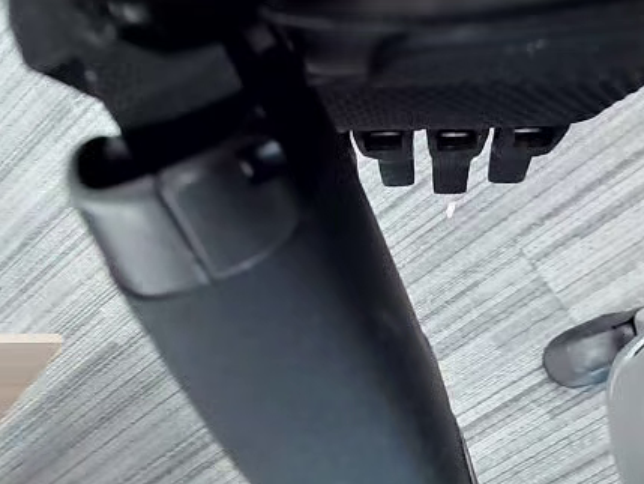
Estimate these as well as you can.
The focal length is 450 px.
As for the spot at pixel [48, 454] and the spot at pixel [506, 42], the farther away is the spot at pixel [48, 454].
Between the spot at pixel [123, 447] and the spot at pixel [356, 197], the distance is 80.9 cm.
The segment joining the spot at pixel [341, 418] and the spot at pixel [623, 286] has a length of 57.9 cm.
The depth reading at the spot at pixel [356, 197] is 6.3 cm.
